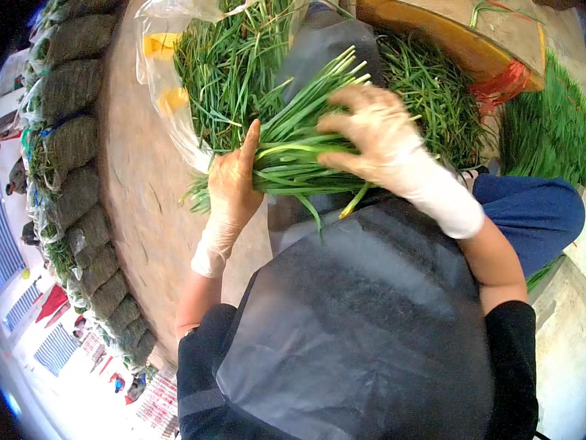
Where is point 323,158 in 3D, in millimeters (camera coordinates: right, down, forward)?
(35, -72, 256)

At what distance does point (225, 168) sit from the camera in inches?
11.77

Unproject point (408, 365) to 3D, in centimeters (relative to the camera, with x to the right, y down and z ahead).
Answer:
(9.3, 12.1, 13.9)

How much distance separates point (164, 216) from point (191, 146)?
71.1cm

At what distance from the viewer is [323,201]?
14.10 inches

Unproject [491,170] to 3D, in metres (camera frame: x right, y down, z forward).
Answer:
(0.700, -0.183, 0.552)

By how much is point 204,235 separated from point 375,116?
0.946ft

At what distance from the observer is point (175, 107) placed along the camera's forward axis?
49.7 cm

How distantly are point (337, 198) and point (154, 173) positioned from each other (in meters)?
1.052

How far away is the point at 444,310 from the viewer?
17.2 centimetres

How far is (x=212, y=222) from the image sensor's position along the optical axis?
1.056ft

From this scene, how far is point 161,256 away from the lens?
1244mm

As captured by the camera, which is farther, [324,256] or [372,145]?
[324,256]

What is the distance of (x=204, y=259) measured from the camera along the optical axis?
1.084 feet

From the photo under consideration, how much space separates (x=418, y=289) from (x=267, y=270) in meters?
0.177

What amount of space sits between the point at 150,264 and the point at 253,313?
151.0 cm

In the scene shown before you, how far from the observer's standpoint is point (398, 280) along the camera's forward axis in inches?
8.65

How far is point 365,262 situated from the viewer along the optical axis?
0.252 meters

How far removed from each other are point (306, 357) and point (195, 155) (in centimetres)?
54.7
